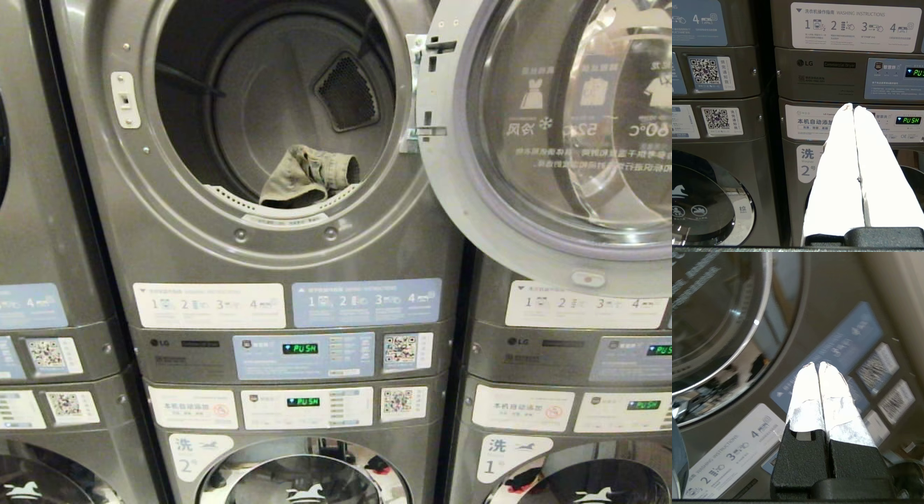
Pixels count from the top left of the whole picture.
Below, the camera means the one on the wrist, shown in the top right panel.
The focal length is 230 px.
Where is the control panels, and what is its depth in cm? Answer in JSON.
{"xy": [921, 79], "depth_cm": 57.2}
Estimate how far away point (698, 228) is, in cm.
85.4
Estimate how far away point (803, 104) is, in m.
0.607
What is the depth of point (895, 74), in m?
0.564
